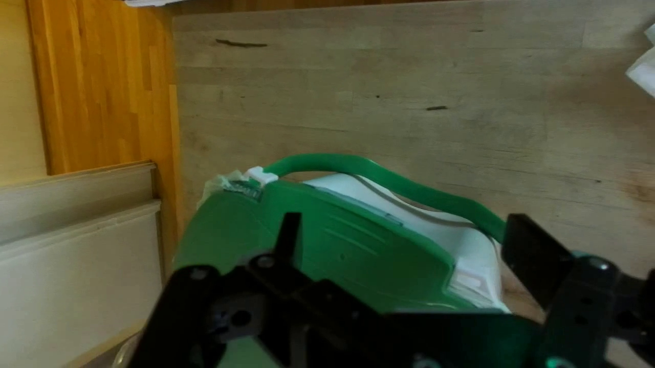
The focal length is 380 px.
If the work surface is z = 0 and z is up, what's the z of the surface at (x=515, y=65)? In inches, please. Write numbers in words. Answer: zero inches
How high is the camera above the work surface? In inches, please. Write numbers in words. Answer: sixteen inches
